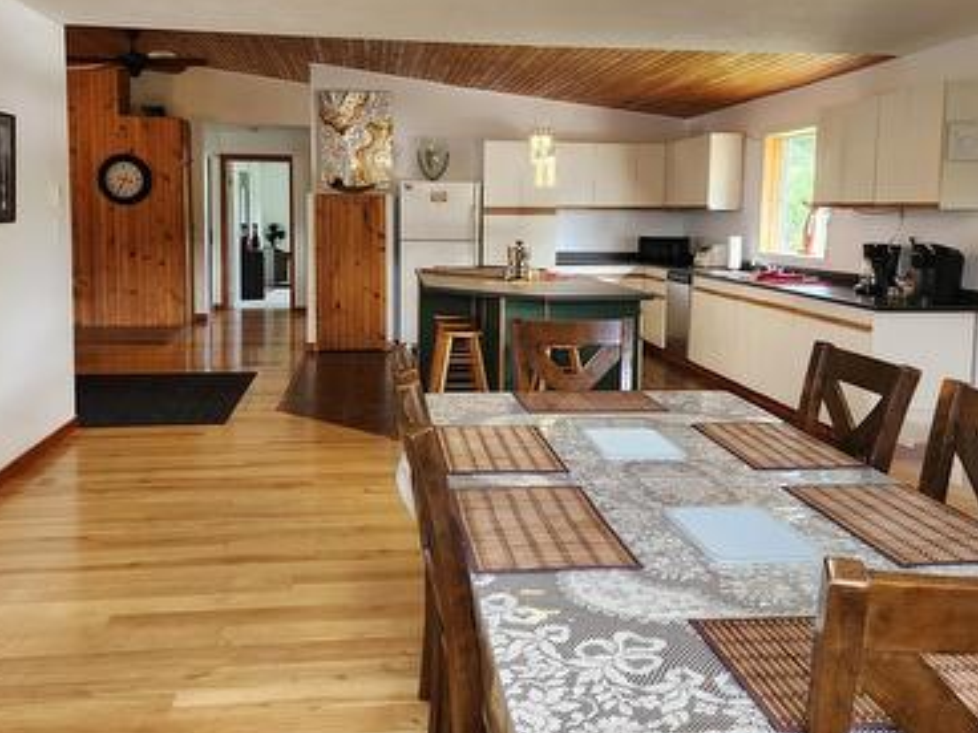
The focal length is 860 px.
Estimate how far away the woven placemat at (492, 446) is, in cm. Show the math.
Edges: (442, 450), (553, 448)
True size ≈ 25.3 cm
Size in the image = sqrt((553 - 442)^2 + (450 - 448)^2) = 111 px
Distance = focal length * true size / size in the image = 860 * 25.3 / 111 = 196.0 cm
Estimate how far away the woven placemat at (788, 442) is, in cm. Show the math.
Edges: (693, 426), (862, 465)
True size ≈ 41.1 cm
Size in the image = sqrt((862 - 693)^2 + (465 - 426)^2) = 173 px
Distance = focal length * true size / size in the image = 860 * 41.1 / 173 = 204.3 cm
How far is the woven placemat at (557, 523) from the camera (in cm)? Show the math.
Edges: (467, 558), (631, 552)
True size ≈ 28.1 cm
Size in the image = sqrt((631 - 467)^2 + (558 - 552)^2) = 164 px
Distance = focal length * true size / size in the image = 860 * 28.1 / 164 = 147.4 cm
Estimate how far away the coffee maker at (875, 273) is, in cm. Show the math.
Edges: (878, 242), (878, 297)
True size ≈ 31.5 cm
Size in the image = 297 - 242 = 55 px
Distance = focal length * true size / size in the image = 860 * 31.5 / 55 = 492.5 cm
